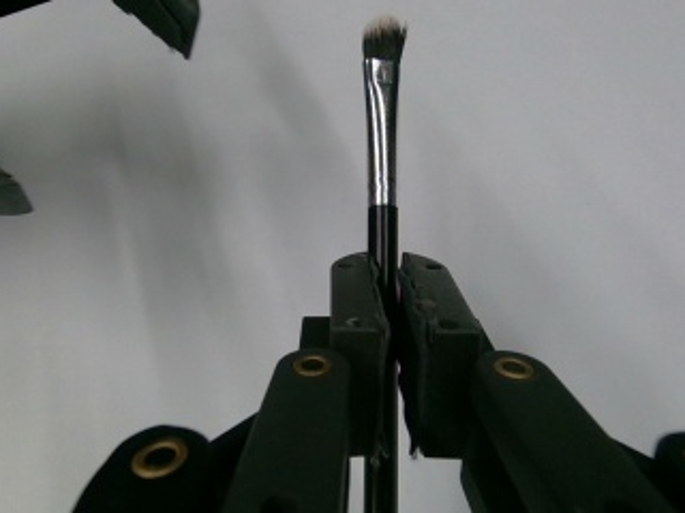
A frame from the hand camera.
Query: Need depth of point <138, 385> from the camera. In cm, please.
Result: 18.8
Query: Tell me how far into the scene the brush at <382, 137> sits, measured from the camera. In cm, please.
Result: 9.7
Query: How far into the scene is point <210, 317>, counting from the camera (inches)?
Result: 7.8
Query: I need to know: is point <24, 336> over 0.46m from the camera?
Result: no
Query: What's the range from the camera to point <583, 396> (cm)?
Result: 16.6
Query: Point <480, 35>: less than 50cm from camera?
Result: yes
